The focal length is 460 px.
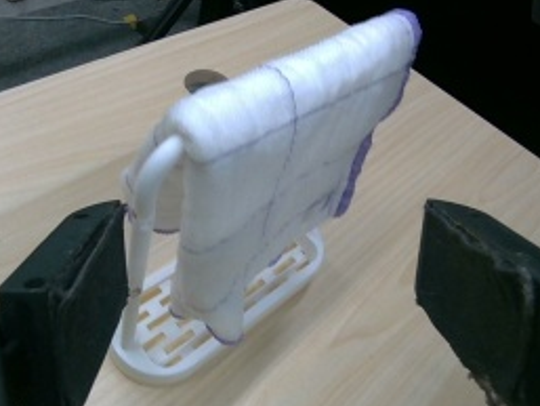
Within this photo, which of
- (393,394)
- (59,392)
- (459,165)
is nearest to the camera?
(59,392)

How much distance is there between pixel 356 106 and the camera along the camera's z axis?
195 millimetres

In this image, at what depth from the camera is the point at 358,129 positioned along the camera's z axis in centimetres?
21.7

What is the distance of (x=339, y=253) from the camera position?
371 mm

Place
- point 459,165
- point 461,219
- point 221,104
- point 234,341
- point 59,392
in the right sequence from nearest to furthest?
point 59,392
point 461,219
point 221,104
point 234,341
point 459,165

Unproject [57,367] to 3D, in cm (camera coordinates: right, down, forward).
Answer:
(-3.1, 2.4, 6.5)

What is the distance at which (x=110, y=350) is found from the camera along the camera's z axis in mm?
266

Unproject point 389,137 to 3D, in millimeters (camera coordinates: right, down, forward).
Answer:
(121, -67, 475)

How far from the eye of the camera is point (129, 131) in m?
0.389

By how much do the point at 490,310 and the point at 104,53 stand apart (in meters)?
1.512

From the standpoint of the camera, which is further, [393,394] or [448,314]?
[393,394]

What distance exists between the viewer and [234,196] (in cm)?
15.7

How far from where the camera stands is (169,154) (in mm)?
135

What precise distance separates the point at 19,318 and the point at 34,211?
0.288 metres

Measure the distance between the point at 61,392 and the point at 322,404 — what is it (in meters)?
0.256

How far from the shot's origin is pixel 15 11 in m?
1.403

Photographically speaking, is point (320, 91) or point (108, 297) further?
point (320, 91)

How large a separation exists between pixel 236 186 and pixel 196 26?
1555 millimetres

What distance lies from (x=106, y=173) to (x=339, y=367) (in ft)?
0.741

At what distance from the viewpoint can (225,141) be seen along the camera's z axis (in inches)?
5.41

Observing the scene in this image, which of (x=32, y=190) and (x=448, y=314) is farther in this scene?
(x=32, y=190)

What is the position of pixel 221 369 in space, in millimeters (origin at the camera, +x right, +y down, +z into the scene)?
(-31, 105, 290)
